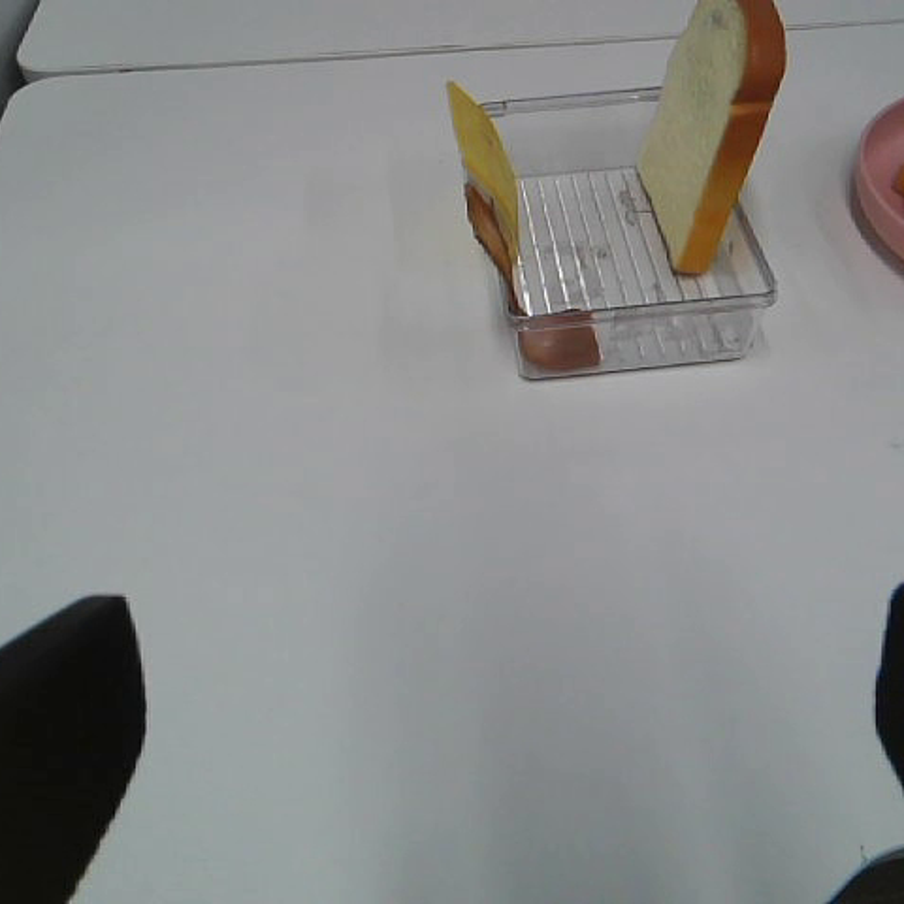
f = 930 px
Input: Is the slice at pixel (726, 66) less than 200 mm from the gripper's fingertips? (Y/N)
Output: N
